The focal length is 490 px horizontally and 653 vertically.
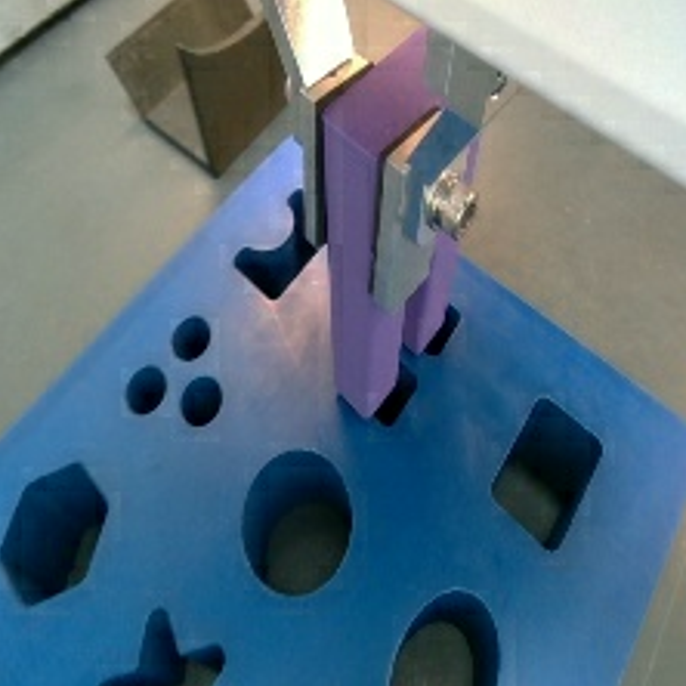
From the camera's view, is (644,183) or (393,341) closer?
(393,341)

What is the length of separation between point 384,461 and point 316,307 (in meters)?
0.065

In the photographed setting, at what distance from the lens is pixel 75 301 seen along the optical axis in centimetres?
29.9

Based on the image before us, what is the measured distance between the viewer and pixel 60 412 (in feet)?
0.690

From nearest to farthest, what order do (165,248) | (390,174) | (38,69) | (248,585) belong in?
(390,174), (248,585), (165,248), (38,69)

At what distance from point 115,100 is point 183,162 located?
0.087 metres

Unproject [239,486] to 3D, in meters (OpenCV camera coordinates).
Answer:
(-0.041, 0.043, 0.193)

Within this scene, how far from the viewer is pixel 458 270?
0.762 ft

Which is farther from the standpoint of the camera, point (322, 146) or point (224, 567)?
point (224, 567)

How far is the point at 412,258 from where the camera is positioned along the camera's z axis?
139mm

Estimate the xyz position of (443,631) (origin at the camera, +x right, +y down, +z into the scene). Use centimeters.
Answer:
(4.4, 9.5, 21.2)

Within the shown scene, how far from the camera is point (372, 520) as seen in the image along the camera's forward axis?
18.5 centimetres

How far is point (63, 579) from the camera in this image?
0.720 ft

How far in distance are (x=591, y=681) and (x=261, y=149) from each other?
302mm

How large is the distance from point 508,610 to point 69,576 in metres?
0.195

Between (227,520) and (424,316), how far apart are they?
0.099m

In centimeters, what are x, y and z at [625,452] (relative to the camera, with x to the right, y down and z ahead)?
(11.2, 3.3, 19.2)

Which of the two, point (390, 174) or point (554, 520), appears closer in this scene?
point (390, 174)

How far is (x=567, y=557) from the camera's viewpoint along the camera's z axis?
0.579 ft

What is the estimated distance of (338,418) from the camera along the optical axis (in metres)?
0.203

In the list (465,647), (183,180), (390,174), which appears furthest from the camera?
(183,180)

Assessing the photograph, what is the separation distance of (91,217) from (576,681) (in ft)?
1.103

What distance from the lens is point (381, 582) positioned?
0.176m
